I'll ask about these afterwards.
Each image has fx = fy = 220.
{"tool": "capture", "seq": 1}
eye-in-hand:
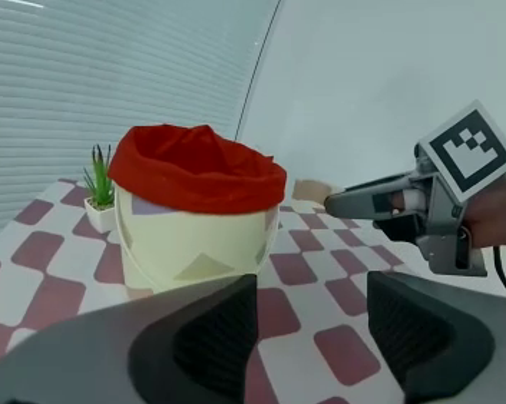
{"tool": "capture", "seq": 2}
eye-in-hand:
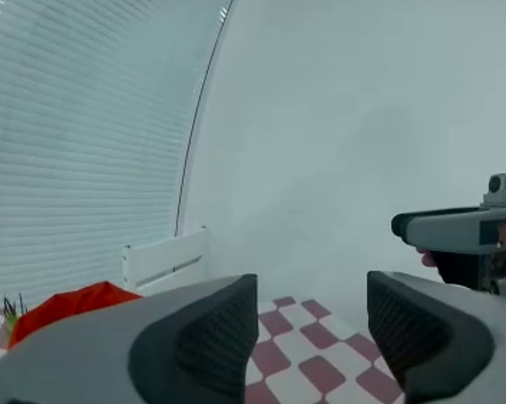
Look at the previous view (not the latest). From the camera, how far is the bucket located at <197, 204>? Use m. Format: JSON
{"estimate_m": 0.170}
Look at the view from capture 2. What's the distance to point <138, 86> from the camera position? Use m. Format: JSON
{"estimate_m": 0.564}
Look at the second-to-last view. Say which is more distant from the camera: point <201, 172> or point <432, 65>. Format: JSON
{"estimate": "point <432, 65>"}
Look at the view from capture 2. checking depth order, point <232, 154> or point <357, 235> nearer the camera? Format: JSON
{"estimate": "point <357, 235>"}
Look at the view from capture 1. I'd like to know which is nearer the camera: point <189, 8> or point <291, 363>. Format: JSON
{"estimate": "point <291, 363>"}
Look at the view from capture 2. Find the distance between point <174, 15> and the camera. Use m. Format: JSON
{"estimate_m": 0.546}
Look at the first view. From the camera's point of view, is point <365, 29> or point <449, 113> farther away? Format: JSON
{"estimate": "point <365, 29>"}
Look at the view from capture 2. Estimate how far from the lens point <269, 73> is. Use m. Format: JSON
{"estimate_m": 0.877}
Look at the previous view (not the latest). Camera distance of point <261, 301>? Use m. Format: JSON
{"estimate_m": 0.308}
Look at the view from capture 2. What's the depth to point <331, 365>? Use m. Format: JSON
{"estimate_m": 0.364}
